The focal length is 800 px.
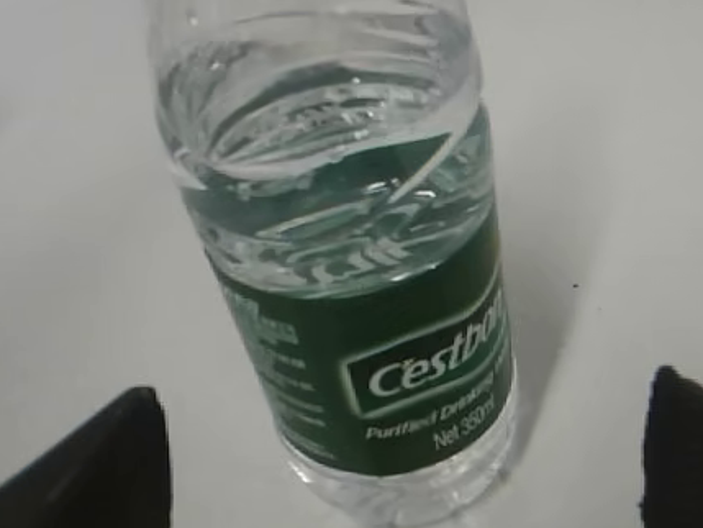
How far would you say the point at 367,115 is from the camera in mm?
135

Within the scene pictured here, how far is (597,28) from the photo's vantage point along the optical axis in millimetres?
356

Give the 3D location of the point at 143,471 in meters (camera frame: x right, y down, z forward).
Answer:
(-0.028, 0.028, 0.111)

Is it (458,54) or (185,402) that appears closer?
(185,402)

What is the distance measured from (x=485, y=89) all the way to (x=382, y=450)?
0.681 ft

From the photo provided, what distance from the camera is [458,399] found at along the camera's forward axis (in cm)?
16.4

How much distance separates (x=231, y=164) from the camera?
13.4 centimetres

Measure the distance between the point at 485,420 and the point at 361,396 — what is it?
33 mm

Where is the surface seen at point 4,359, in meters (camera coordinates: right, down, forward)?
(-0.109, 0.030, 0.265)

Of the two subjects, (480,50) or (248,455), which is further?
(480,50)

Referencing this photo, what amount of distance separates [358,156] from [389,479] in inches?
3.10

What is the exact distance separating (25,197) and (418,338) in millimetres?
243

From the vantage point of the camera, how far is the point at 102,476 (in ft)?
0.325

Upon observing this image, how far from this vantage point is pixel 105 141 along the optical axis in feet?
1.198

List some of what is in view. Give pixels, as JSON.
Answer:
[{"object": "upright water bottle", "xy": [362, 268]}]

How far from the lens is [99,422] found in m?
0.108

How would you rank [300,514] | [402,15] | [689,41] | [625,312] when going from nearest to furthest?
1. [300,514]
2. [625,312]
3. [689,41]
4. [402,15]

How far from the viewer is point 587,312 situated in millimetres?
229
